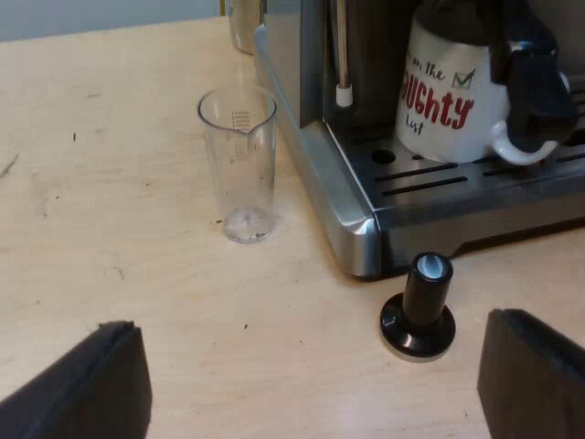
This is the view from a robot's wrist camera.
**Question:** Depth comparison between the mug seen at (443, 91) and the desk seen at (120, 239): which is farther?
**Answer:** The desk sits farther back.

